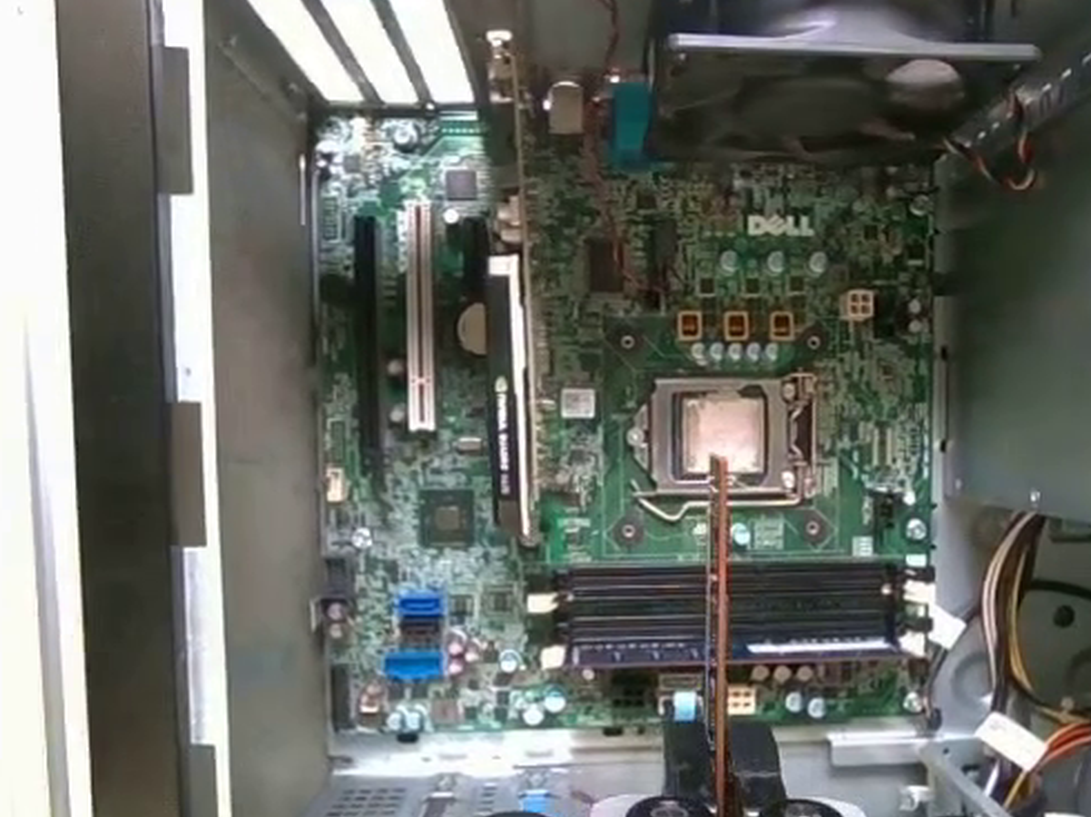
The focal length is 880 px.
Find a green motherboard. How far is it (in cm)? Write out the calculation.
Pixel: (735, 312)
Edge pixels: (321, 425), (929, 425)
Size in the image = 929 − 321 = 608 px
Actual size ≈ 24.4 cm
Depth = focal length × actual size ÷ size in the image = 880 × 24.4 ÷ 608 = 35.3 cm
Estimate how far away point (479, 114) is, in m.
0.340
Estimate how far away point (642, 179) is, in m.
0.347
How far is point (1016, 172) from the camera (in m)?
0.297
